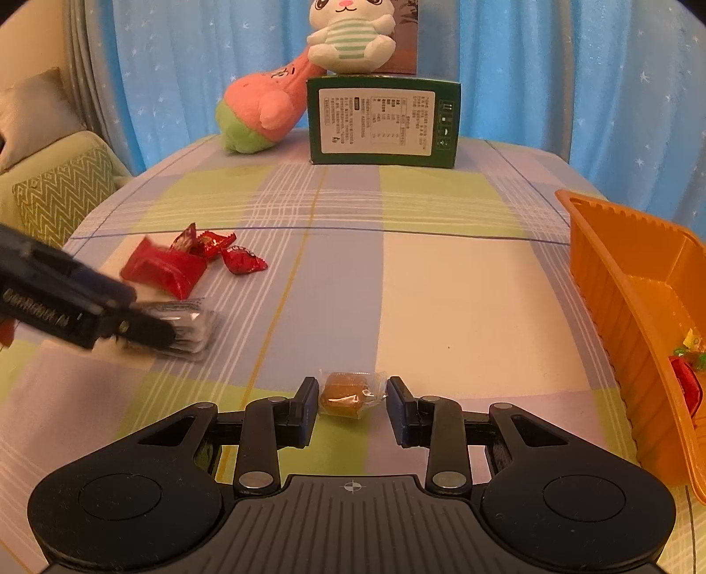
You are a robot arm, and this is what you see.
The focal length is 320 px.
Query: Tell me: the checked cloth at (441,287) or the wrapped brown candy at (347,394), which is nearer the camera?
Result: The wrapped brown candy.
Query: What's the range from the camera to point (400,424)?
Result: 10.1 centimeters.
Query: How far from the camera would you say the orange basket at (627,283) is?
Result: 15.2 centimeters.
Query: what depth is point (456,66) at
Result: 52.7 centimeters.
